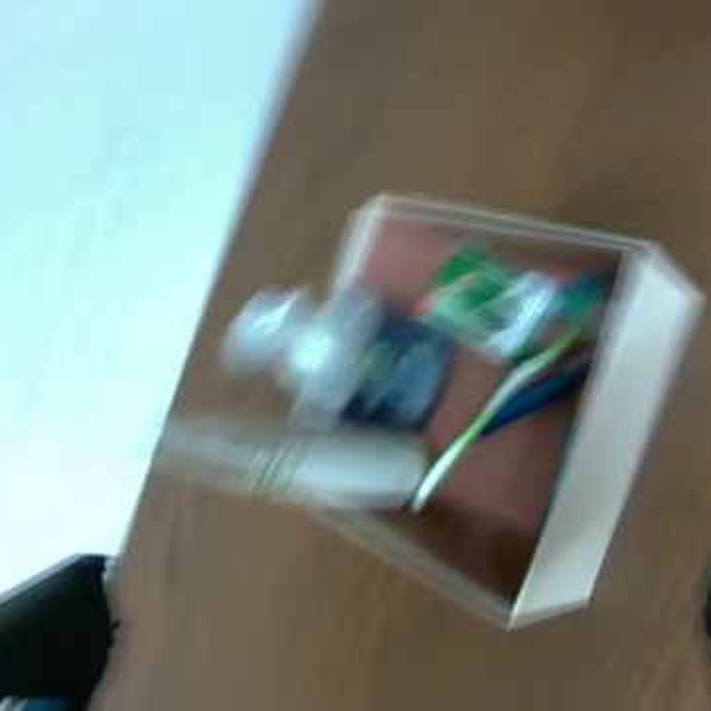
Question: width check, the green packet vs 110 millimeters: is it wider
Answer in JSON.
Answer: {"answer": false}

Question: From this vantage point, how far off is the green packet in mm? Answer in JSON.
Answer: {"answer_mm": 414}

